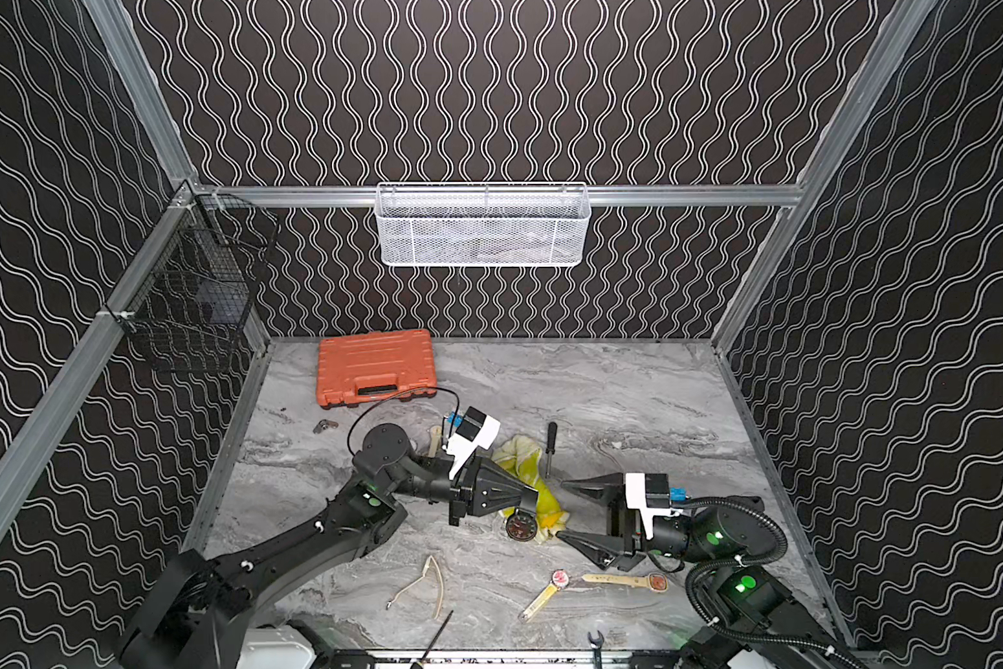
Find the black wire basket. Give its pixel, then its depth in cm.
(188, 302), 96.0 cm
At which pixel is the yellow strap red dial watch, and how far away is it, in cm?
(560, 579), 85.7 cm
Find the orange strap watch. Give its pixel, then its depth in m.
(655, 583), 0.846 m
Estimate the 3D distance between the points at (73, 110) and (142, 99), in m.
0.16
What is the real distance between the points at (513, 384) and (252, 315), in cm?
65.6
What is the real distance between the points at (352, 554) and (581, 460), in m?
0.58
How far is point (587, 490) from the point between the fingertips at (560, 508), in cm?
5.6
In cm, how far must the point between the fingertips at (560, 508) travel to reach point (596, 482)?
5.8
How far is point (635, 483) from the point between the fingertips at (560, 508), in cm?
11.5
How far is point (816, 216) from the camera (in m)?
0.94
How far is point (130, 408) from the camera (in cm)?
79.7
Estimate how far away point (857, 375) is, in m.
1.22
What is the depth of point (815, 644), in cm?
51.2
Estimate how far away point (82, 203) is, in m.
0.69
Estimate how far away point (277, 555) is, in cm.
49.7
